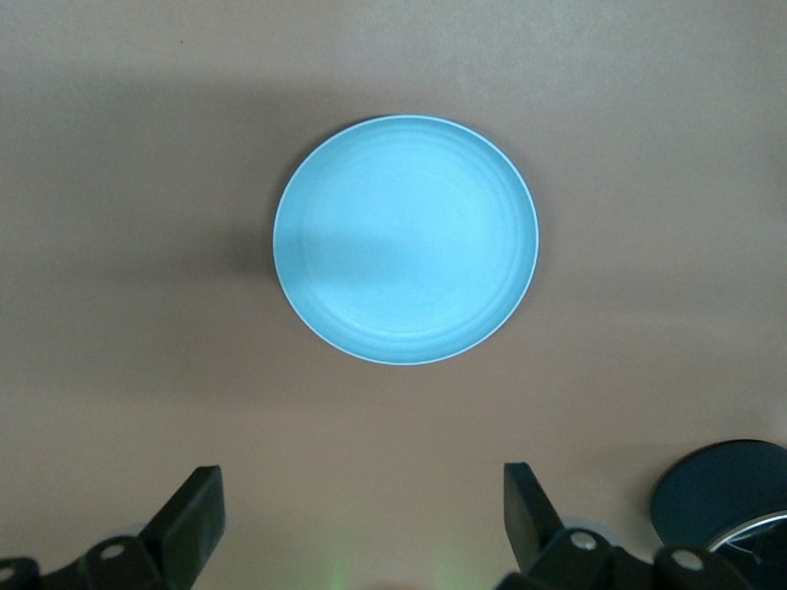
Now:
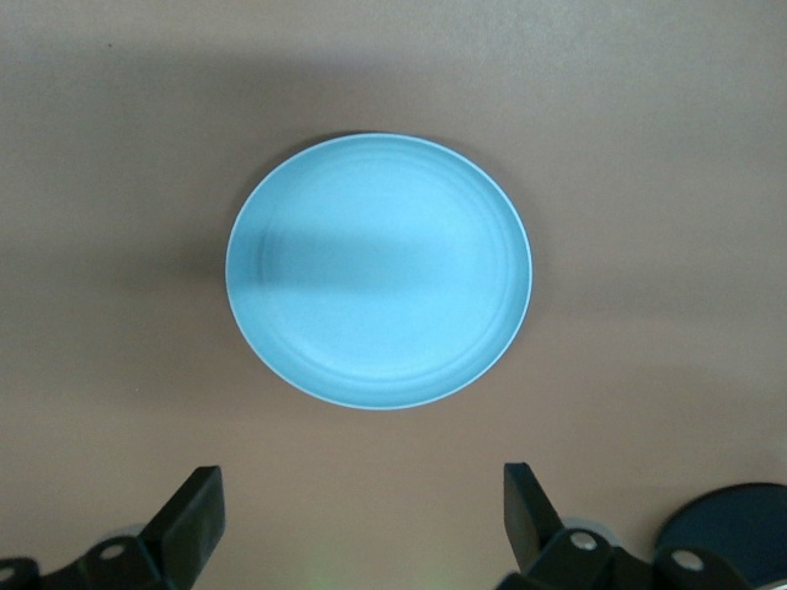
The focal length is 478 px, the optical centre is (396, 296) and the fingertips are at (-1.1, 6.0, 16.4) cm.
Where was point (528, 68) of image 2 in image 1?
[534, 61]
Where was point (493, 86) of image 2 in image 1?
[504, 77]
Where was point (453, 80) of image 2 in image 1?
[470, 71]
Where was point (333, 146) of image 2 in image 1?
[361, 130]
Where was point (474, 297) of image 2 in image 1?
[487, 263]
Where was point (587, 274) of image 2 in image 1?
[586, 242]
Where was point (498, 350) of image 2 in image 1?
[507, 312]
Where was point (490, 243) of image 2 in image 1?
[501, 214]
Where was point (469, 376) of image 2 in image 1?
[480, 336]
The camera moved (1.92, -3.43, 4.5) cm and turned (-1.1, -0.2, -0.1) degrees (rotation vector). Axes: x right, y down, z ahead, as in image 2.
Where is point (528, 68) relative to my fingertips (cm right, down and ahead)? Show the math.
Same point in image 1: (534, 61)
Lens distortion: small
Corrected for the turn = (534, 61) rotated by (1.1, 0.2, 0.1) degrees = (538, 49)
Parallax in y = 49 - 68 = -19 px
Pixels from centre = 49 - 296 = -247 px
Depth = (focal length * move down - pixels from centre * move ahead) / parallax = (478 * (-3.43) - (-247) * 4.5) / (-19) = (-1639.54 - (-1111.5)) / (-19) = -528.04 / (-19) = 27.8 cm
Right of the camera: about 7.8 cm
Down from the camera: about -13.5 cm
Offset = (right, down, depth) - fingertips = (7.8, -13.5, 27.8) - (-1.1, 6.0, 16.4) = (8.9, -19.5, 11.4) cm
Between the fingers? no
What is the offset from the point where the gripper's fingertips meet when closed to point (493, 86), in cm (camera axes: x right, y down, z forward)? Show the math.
Same point in image 1: (504, 77)
Lens distortion: small, but the shift is too small to rely on once the turn is undone
Depth by eye: about 27.5 cm
Right of the camera: about 5.7 cm
Down from the camera: about -12.2 cm
Offset = (right, down, depth) - fingertips = (5.7, -12.2, 27.5) - (-1.1, 6.0, 16.4) = (6.8, -18.2, 11.1) cm
Between the fingers? no
